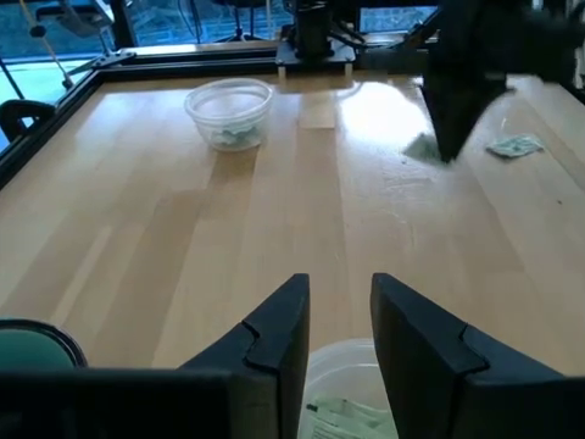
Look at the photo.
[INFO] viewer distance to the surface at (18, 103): 52 cm
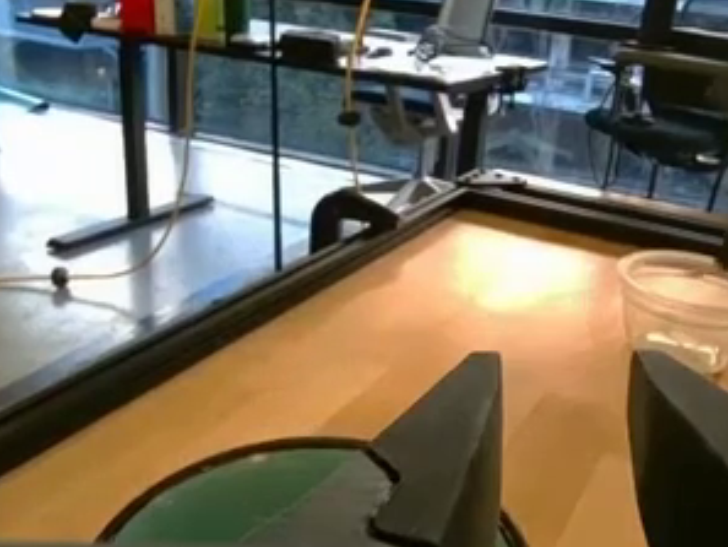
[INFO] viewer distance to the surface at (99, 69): 411 cm
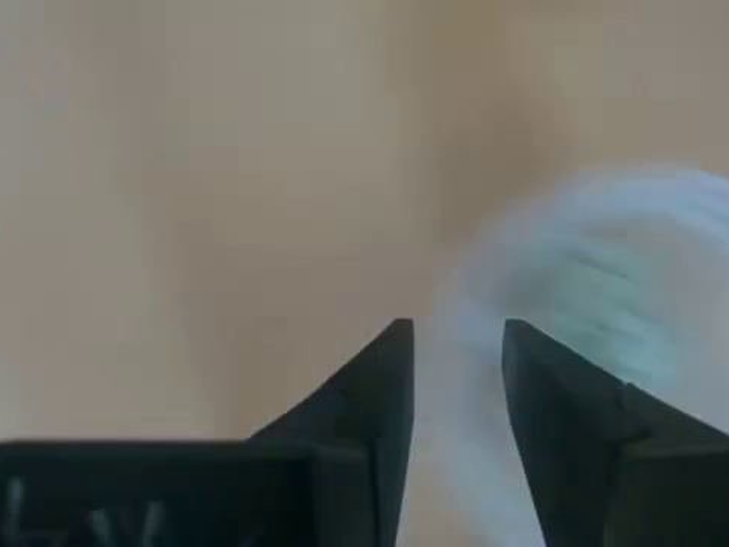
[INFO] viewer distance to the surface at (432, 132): 16 cm
